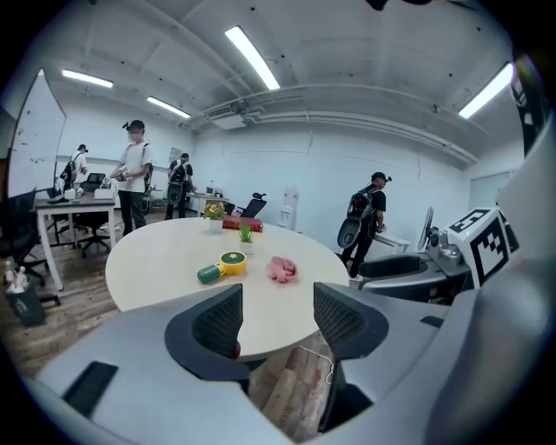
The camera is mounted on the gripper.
The physical width of the pink cloth at <281, 269> comes out to 9 centimetres.
Measured from the camera, the pink cloth at <281, 269> is 35 centimetres away.
